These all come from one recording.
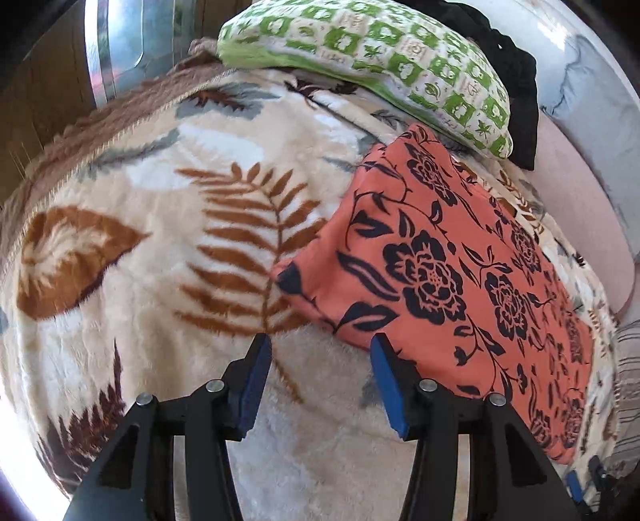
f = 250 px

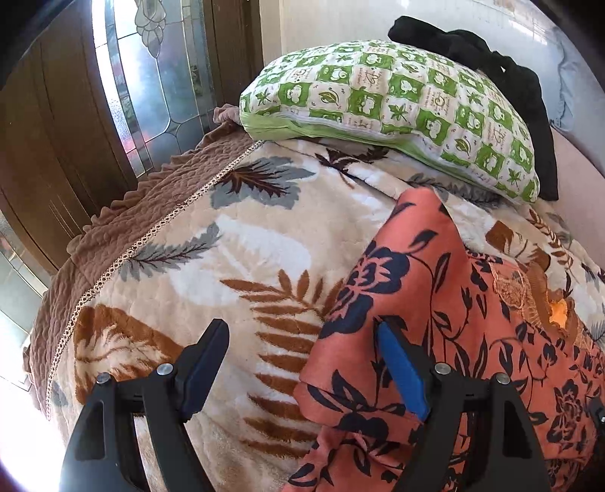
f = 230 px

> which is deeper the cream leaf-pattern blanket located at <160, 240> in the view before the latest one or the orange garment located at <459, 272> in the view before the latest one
orange garment
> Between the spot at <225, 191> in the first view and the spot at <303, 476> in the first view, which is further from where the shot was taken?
spot at <225, 191> in the first view
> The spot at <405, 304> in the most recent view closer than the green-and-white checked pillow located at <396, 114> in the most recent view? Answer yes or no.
yes
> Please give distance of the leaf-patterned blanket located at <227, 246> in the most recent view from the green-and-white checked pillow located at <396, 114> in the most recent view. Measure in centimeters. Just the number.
26.0
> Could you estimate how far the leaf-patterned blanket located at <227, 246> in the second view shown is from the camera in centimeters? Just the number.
22.4
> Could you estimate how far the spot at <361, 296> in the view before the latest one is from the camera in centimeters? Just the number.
13.6
